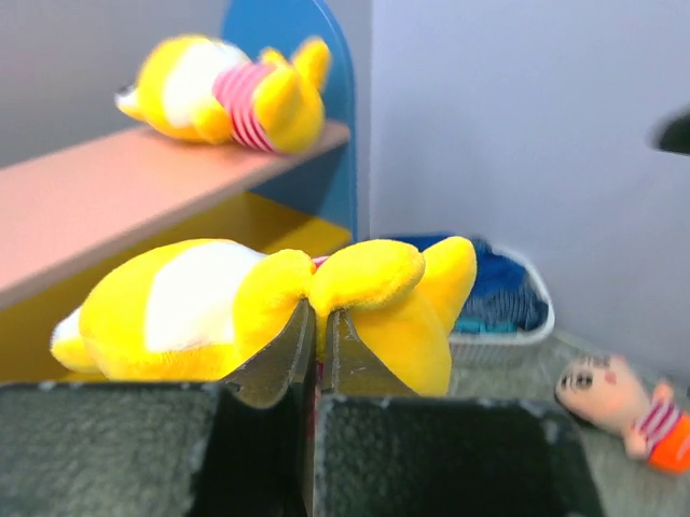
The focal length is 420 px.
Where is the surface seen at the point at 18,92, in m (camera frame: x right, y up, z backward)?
(-0.340, 0.177, -0.437)

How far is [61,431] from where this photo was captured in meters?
0.032

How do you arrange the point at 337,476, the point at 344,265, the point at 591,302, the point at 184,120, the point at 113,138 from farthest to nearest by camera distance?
the point at 591,302, the point at 113,138, the point at 184,120, the point at 344,265, the point at 337,476

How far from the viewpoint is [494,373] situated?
678 millimetres

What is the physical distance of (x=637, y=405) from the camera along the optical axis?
1.756ft

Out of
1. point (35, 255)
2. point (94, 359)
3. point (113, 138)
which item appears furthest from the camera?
point (113, 138)

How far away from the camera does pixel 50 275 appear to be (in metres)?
0.258

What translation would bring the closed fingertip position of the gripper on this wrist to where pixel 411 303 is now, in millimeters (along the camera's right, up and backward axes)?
(31, 2, -6)

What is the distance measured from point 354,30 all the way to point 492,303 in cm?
52.3

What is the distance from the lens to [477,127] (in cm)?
72.3

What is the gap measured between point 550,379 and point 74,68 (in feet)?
2.539

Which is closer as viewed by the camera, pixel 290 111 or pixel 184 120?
pixel 290 111

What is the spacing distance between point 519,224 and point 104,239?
67.2cm

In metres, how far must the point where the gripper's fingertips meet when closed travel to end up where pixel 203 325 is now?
0.050

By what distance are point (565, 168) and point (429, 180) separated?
253mm

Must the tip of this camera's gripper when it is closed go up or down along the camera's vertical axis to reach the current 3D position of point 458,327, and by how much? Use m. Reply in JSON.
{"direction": "down", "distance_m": 0.082}

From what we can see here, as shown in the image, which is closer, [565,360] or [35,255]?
[35,255]

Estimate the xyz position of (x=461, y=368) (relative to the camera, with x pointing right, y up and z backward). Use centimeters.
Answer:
(19.3, -17.6, -68.7)

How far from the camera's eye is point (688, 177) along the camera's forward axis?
1.838 feet

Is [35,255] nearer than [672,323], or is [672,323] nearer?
[35,255]

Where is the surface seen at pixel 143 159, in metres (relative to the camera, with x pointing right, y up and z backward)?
(-0.184, 0.093, -0.386)

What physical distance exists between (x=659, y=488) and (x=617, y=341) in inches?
10.30

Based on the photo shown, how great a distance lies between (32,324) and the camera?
40.1 cm

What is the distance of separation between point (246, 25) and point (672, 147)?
0.434 m

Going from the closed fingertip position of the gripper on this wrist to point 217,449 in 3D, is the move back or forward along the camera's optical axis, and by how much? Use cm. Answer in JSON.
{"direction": "back", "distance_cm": 11.1}

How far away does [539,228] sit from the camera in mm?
731

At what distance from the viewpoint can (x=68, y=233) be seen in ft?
0.941
